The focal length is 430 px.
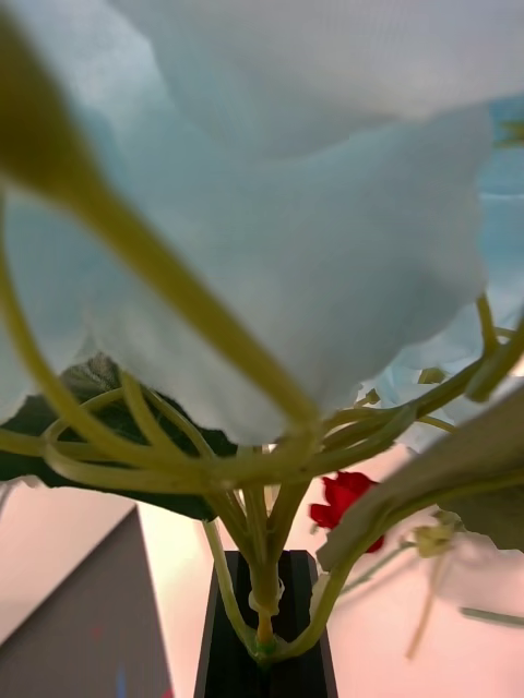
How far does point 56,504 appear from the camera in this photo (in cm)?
237.4

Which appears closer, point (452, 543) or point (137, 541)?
point (452, 543)

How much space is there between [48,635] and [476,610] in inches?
102.40

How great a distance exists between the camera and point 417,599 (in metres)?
0.402

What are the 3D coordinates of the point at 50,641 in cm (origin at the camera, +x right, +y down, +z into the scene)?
(-105.5, 149.7, 217.5)

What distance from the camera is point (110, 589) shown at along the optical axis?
7.083 ft

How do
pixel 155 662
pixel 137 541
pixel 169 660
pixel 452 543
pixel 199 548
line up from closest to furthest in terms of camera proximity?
pixel 452 543
pixel 169 660
pixel 199 548
pixel 155 662
pixel 137 541

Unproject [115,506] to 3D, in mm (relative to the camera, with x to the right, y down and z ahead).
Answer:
(-835, 925, 2526)

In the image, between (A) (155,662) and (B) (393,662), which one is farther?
(A) (155,662)

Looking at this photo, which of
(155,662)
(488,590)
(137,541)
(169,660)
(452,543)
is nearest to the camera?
(488,590)

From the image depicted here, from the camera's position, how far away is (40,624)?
235.9 cm

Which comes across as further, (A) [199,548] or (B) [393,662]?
(A) [199,548]

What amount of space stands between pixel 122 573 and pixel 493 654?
2.240 metres

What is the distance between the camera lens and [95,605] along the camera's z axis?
2.138 metres

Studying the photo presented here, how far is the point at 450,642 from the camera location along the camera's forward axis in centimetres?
36.0

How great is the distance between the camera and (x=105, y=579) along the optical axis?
225.3cm

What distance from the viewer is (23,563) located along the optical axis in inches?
93.58

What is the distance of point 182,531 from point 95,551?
7.119 feet

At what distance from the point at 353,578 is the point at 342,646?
0.065 m

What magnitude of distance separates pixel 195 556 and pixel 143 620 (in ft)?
4.894

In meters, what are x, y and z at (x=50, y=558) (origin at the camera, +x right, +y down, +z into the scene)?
(-1.180, 1.198, 2.438)

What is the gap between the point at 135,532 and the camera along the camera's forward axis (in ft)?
7.806

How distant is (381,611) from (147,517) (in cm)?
56.1
